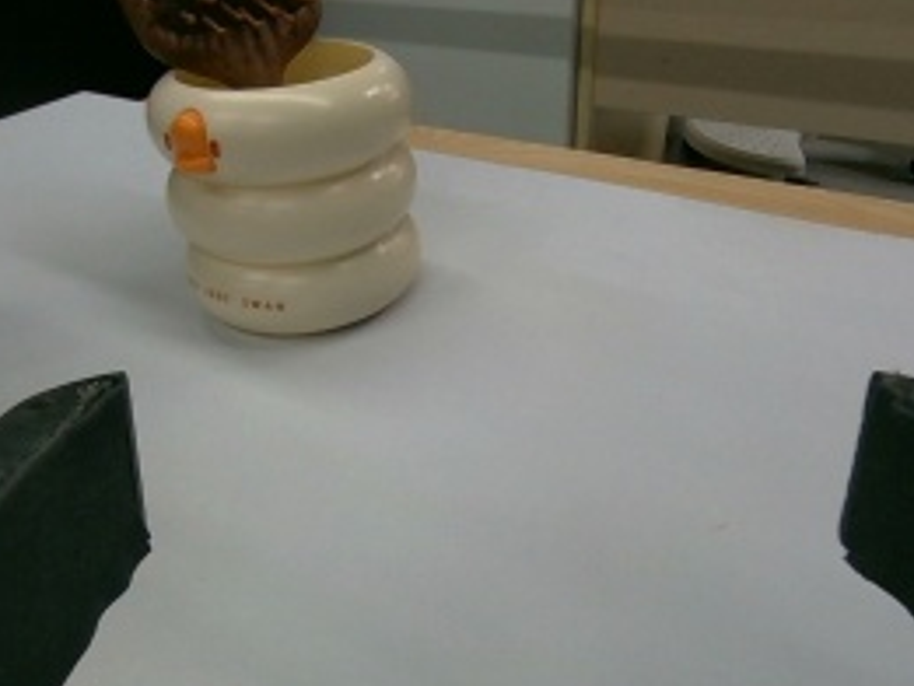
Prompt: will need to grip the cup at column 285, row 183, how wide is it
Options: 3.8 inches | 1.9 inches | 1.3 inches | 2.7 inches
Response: 3.8 inches

